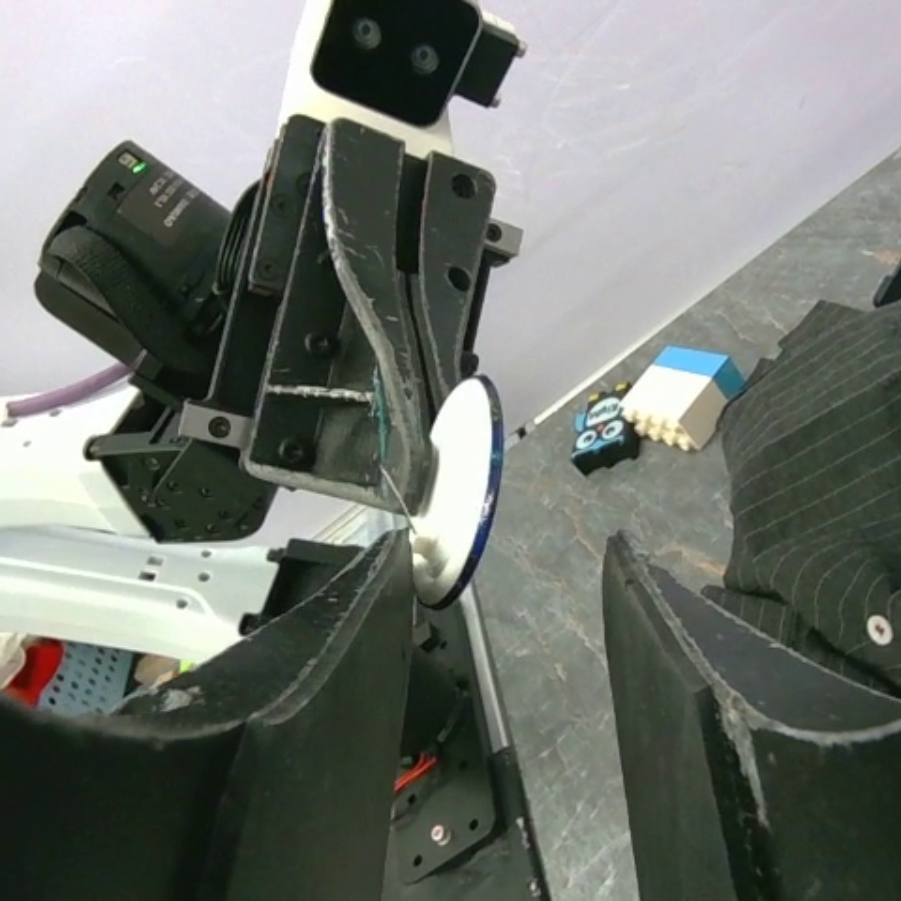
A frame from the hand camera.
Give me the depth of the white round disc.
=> 144 mm
